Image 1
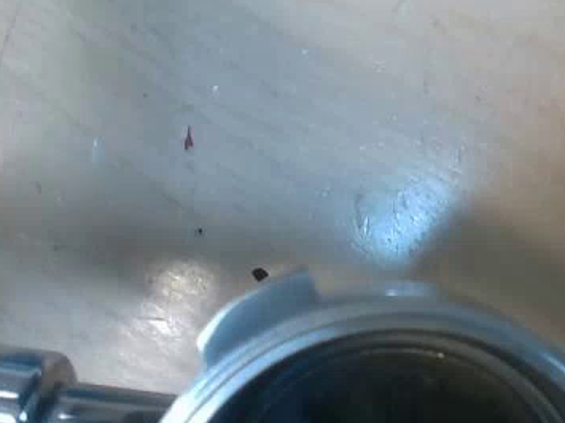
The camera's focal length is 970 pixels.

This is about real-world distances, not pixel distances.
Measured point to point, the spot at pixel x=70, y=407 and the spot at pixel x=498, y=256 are 13.2 centimeters apart.
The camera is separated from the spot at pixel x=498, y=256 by 24.3 centimeters.
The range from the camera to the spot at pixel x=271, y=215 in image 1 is 25.7 centimeters.
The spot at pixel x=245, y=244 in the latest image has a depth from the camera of 25.9 centimeters.
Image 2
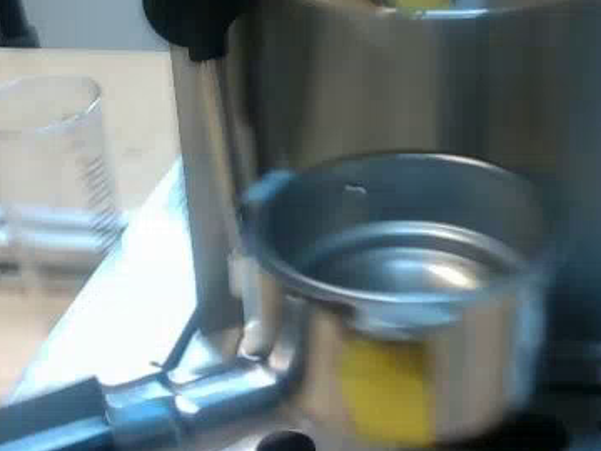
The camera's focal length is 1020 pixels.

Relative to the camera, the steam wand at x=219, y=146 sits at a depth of 32.1 centimeters.
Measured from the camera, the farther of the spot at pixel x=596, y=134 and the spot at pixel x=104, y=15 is the spot at pixel x=104, y=15.
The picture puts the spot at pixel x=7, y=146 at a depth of 39.5 centimeters.
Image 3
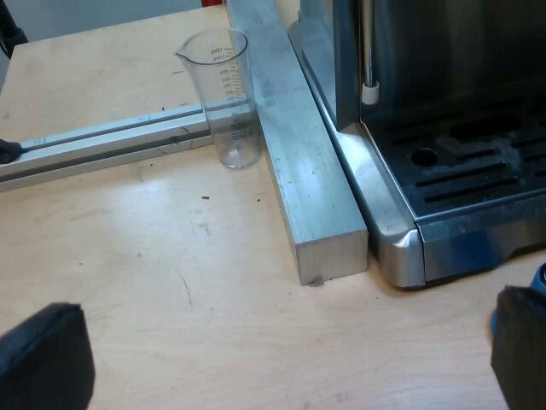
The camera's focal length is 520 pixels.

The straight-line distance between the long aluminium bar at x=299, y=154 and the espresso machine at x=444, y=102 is 12.4 centimeters.
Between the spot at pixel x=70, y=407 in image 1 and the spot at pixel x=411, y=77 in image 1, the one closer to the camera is the spot at pixel x=70, y=407 in image 1.
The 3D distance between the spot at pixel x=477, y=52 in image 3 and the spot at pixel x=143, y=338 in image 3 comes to 32.7 centimeters.
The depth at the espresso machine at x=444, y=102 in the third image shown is 41.8 centimeters.
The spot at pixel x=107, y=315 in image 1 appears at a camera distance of 26.8 centimeters.
